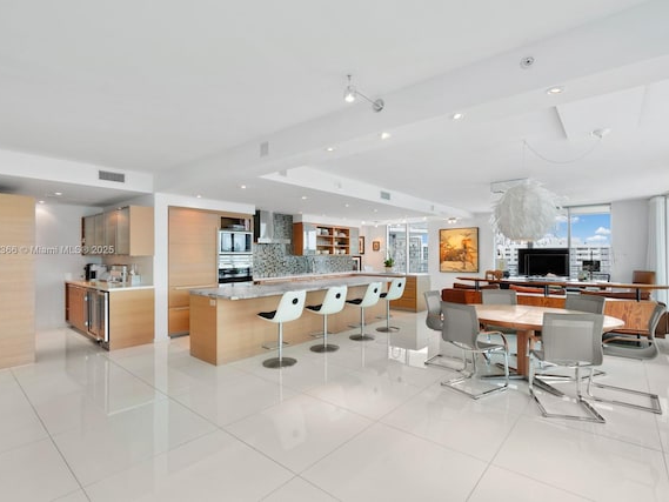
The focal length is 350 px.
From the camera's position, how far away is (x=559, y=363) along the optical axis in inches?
120

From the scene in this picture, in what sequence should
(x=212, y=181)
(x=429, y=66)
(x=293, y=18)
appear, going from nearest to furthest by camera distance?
(x=293, y=18), (x=429, y=66), (x=212, y=181)

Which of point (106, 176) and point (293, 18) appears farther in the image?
point (106, 176)

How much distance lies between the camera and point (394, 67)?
7.88 feet

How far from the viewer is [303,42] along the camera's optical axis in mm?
2124

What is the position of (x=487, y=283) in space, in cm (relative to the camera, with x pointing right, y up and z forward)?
(360, -78, 823)

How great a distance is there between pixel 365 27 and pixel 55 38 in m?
1.80

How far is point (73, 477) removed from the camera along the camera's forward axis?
2187mm

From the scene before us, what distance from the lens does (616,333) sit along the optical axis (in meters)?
5.00

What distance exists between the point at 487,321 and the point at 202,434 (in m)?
2.87

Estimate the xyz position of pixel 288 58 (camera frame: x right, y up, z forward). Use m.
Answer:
(-0.30, 1.25, 2.29)

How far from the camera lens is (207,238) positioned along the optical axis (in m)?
6.43

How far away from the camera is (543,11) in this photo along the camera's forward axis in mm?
1826

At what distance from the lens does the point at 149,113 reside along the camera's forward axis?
317 cm

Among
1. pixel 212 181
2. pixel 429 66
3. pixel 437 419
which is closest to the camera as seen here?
pixel 429 66

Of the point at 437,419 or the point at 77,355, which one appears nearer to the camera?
the point at 437,419

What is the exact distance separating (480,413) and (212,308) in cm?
325

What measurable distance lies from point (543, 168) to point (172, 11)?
5147 mm

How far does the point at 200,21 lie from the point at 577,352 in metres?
3.70

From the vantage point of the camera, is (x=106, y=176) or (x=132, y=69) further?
(x=106, y=176)

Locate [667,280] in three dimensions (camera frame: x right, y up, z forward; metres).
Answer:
(6.87, -0.61, 7.16)

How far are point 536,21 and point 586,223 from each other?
8888mm

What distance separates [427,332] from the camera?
6.19m
